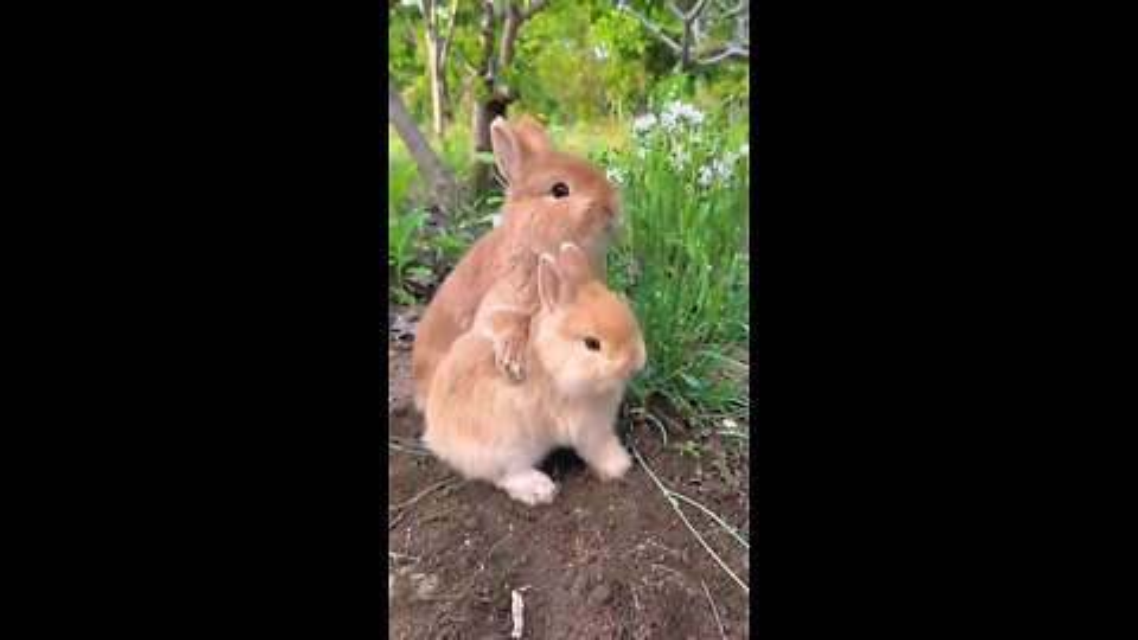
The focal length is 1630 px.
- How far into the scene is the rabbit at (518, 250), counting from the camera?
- 121 cm
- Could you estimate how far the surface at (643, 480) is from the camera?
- 118 cm
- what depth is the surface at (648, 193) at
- 122 cm
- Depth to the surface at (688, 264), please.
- 122 cm
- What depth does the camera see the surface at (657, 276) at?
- 122 cm
